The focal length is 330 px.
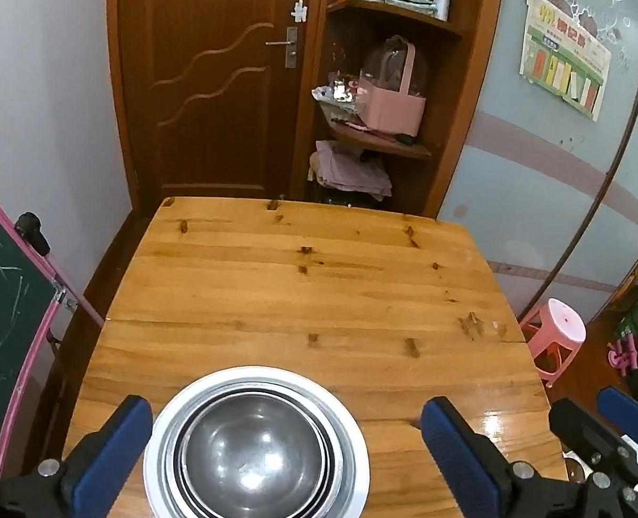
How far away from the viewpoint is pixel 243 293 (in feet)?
1.498

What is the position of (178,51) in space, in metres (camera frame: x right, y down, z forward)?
(-0.567, -0.940, 1.114)

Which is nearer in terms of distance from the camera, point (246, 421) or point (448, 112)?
point (246, 421)

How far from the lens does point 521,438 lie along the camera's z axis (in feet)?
1.097

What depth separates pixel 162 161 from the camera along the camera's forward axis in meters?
1.459

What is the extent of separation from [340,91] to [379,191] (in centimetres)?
42.9

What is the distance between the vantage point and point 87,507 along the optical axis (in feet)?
0.151

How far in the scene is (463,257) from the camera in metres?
0.615

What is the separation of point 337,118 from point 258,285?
788mm

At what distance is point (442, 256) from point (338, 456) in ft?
1.452

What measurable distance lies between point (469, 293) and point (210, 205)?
0.516 metres

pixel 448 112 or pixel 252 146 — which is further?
pixel 252 146

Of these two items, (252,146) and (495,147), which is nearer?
(495,147)

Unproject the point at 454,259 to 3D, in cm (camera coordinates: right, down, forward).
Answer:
(26.7, -0.7, 60.7)

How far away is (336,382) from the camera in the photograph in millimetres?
370

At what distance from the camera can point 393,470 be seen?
0.965 feet

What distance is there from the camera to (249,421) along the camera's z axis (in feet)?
0.762
